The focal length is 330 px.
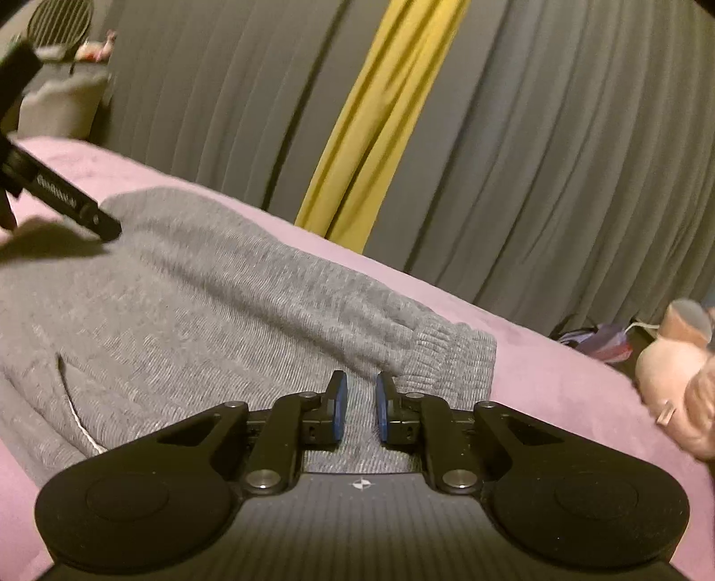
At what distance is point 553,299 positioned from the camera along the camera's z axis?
1.092m

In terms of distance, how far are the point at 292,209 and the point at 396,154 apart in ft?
1.348

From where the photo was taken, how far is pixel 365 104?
930mm

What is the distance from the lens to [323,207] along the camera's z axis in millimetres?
1082

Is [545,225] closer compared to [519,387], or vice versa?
[519,387]

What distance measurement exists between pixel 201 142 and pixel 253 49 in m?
0.422

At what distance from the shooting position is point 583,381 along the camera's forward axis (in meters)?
0.348

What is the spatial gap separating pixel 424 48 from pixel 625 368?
122.3 centimetres

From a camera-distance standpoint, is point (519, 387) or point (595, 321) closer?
point (519, 387)

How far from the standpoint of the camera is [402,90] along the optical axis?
901mm

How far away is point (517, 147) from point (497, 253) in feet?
1.219

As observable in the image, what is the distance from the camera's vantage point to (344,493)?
0.054 m

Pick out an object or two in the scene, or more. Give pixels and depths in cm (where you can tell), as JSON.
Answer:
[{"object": "pink blanket", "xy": [559, 385], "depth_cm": 31.6}, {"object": "pale cushion", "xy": [58, 107]}, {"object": "pink plush toy", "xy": [675, 371]}, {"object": "white drawstring", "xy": [82, 428]}]

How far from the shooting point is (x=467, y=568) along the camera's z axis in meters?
0.035

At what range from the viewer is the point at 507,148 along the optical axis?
3.033 ft

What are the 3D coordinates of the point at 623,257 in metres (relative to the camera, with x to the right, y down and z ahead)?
(0.983, -0.175, 0.966)

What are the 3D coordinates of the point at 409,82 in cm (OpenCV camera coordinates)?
(14.2, -69.9, 87.9)
